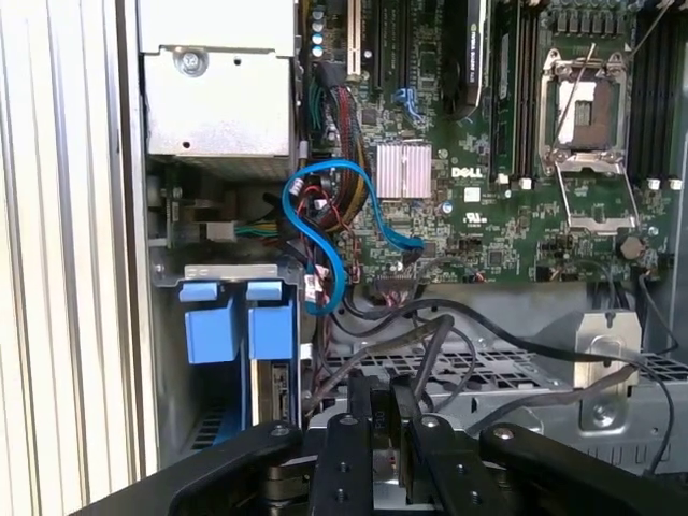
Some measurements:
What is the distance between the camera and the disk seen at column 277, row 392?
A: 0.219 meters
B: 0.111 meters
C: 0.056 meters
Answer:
A
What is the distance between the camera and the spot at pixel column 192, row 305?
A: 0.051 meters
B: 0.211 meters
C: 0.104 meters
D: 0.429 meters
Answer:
B
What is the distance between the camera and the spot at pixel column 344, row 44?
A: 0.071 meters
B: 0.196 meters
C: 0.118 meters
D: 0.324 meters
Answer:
D
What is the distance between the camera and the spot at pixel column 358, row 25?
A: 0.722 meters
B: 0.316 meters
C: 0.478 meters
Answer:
B
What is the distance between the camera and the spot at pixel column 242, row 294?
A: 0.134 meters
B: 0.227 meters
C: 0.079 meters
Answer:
B
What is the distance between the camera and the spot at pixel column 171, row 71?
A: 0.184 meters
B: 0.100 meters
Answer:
A
